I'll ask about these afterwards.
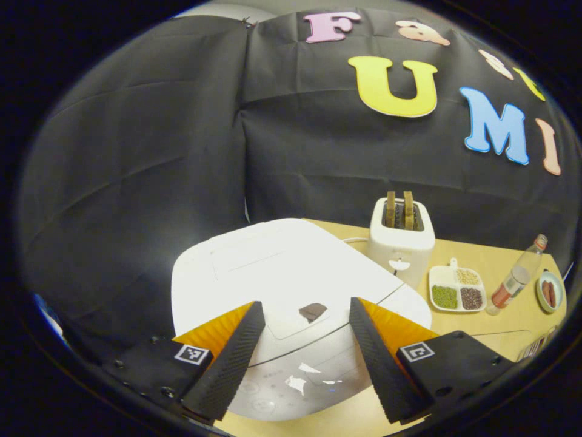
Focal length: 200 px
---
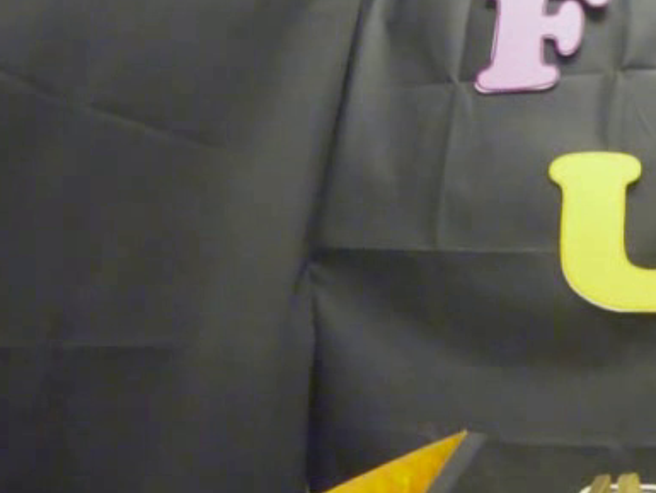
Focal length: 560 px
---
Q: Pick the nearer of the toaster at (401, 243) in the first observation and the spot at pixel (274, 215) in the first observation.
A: The toaster at (401, 243) in the first observation.
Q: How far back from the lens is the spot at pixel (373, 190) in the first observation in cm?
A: 66.1 cm.
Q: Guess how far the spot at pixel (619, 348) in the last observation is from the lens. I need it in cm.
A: 80.9 cm.
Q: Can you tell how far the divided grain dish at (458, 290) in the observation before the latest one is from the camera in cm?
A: 30.0 cm.
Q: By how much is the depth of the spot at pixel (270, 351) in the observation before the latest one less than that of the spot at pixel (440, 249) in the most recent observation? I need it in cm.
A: 92.6 cm.
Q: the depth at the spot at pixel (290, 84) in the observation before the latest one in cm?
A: 62.6 cm.
